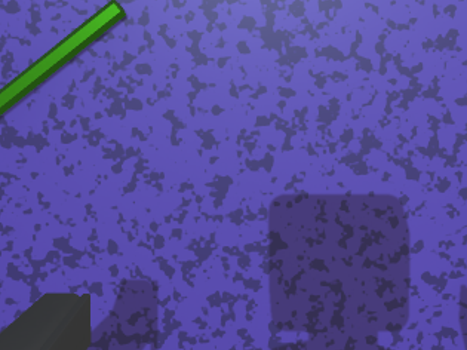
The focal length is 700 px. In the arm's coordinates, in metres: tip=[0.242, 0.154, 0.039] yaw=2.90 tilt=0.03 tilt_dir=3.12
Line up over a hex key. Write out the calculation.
Hex key: at (3, 104)
Going straight down, the gripper lands at: (295, 220)
Offset right in the image ≈ -0.076 m
Offset up in the image ≈ 0.031 m
Image right, in the arm's axes = (cos(yaw), sin(yaw)) = (cos(2.90), sin(2.90)) = (-0.971, 0.239)
Image up, in the arm's axes = (-sin(yaw), cos(yaw)) = (-0.239, -0.971)
Move = offset right × image right + offset up × image up = -0.076 × (-0.971, 0.239) + 0.031 × (-0.239, -0.971) = (0.066, -0.048) m
New position = tip + move = (0.242, 0.154) + (0.066, -0.048) = (0.308, 0.106) m
Length of the move = √(0.066² + (-0.048)²) = 0.082 m
Already lined up (within 0.02 m)? 0.082 ≥ 0.02, so no
